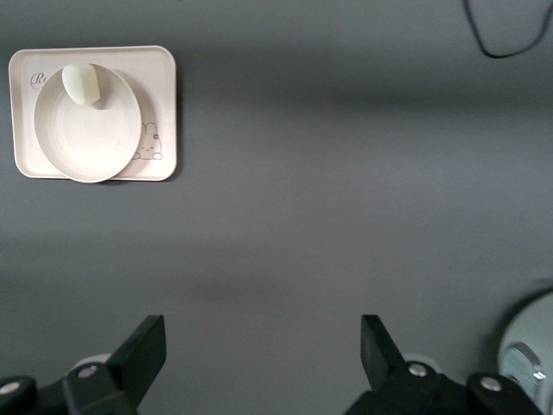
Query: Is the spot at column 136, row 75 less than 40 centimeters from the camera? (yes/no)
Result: No
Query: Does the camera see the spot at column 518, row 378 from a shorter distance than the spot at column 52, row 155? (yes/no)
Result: Yes
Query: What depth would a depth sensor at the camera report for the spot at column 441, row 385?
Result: 10.0 centimeters
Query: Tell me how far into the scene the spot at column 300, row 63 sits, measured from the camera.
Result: 52.7 centimeters
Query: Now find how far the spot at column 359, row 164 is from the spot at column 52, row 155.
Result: 53.3 centimeters
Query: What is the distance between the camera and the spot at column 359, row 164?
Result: 53.3 centimeters
